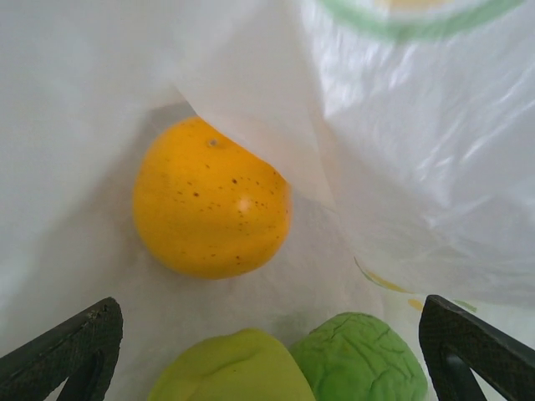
Would you need to subtract from the green fruit at x=354, y=358's x-coordinate to reach the centre's x? Answer: Yes
Working leftmost-first in the camera view, which should be grasped before the other, the green fruit at x=354, y=358 or the orange fruit at x=212, y=205? Answer: The orange fruit
